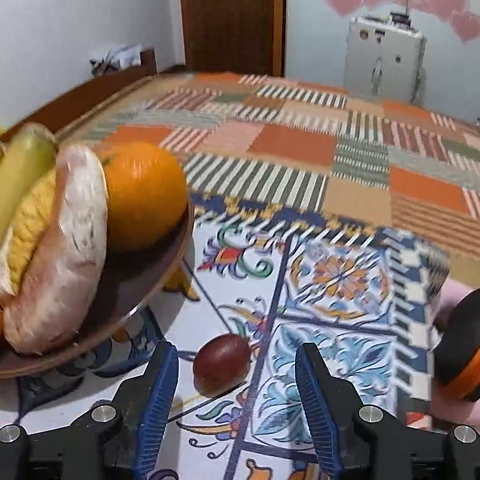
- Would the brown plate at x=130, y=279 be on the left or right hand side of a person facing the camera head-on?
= right
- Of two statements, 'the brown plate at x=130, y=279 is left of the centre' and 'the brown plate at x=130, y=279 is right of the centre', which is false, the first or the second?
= the second
